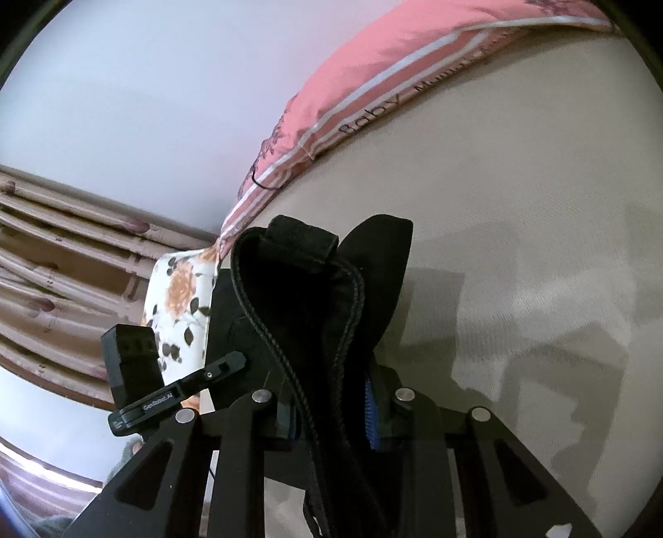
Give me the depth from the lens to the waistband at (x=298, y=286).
~106mm.

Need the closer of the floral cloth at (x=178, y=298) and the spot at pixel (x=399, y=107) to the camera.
The spot at pixel (x=399, y=107).

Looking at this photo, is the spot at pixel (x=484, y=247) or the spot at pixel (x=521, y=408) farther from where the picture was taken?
The spot at pixel (x=484, y=247).

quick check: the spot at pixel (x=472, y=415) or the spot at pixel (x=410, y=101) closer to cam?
The spot at pixel (x=472, y=415).

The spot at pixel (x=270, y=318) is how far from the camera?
~94mm.

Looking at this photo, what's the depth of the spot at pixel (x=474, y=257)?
~149mm.

